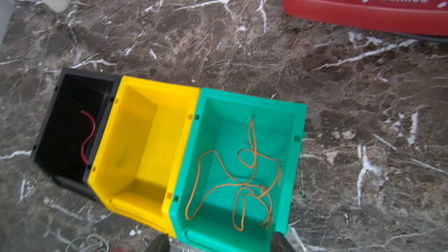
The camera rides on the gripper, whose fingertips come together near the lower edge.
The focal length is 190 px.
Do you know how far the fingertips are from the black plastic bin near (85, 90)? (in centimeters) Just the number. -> 35.4
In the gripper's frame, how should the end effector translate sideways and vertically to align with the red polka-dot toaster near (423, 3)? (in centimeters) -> right: 22.5, up: 12.0
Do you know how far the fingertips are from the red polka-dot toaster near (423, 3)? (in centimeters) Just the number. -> 31.5
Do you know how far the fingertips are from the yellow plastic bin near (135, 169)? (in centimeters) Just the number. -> 25.2
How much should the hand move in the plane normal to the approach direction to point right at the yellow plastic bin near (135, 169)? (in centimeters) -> left: 13.9, down: 9.2
